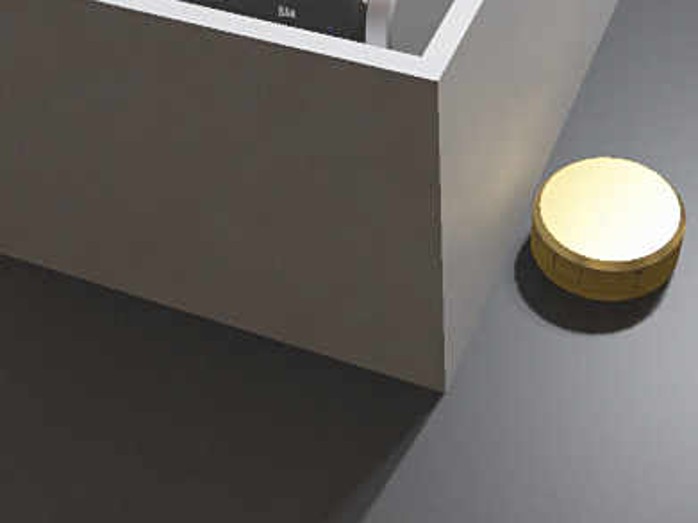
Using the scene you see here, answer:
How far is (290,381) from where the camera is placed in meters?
0.63

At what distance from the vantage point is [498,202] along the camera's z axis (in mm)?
615

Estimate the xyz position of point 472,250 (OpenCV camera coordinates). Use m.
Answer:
(0.062, -0.005, 0.585)

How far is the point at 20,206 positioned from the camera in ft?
2.14

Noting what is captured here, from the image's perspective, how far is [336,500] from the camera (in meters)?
0.58

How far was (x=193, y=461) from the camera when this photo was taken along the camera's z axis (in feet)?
1.98

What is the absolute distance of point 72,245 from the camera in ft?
2.17

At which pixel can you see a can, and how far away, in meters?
[607, 229], 0.634 meters

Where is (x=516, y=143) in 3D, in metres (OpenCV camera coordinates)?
(0.090, -0.063, 0.617)

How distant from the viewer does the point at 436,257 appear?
1.745 ft

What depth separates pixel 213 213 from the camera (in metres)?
0.58
